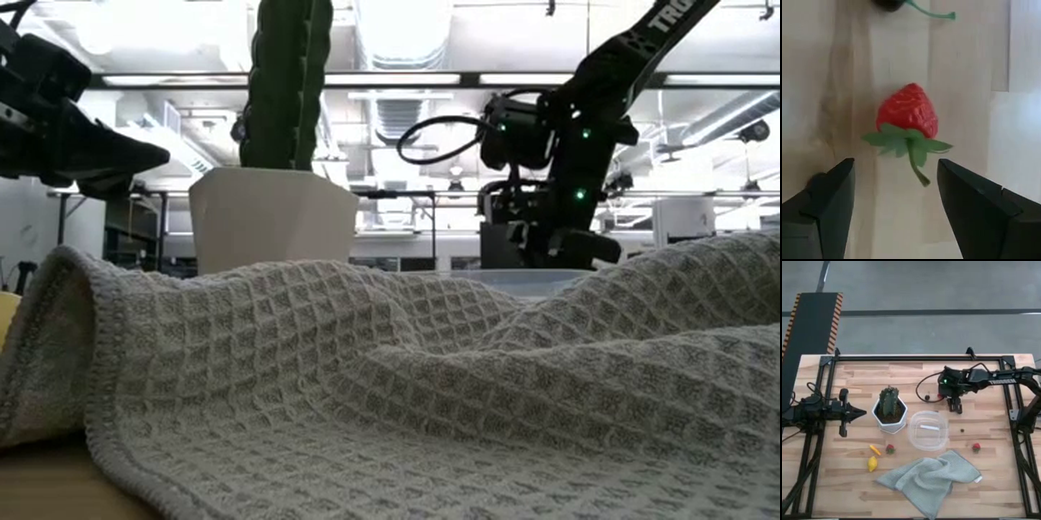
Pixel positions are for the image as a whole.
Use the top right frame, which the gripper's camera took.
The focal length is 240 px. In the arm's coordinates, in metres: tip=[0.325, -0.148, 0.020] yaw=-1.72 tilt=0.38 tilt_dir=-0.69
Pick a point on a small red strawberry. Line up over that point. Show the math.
Small red strawberry: at (908, 111)
Where the gripper would land: (887, 159)
Offset right in the picture: about 0.004 m
Offset up in the picture: about 0.027 m
Picture right, in the arm's axes = (cos(yaw), sin(yaw)) = (cos(-1.72), sin(-1.72)) = (-0.149, -0.989)
Picture up, in the arm's axes = (-sin(yaw), cos(yaw)) = (0.989, -0.149)
Move = offset right * picture right + offset up * picture up = 0.004 * (-0.149, -0.989) + 0.027 * (0.989, -0.149) = (0.026, -0.008) m
Target = tip + move = (0.325, -0.148) + (0.026, -0.008) = (0.351, -0.156) m
Distance to move = sqrt(0.026^2 + (-0.008)^2) = 0.027 m
Lined up before moving (within 0.02 m)? 0.027 >= 0.02, so no
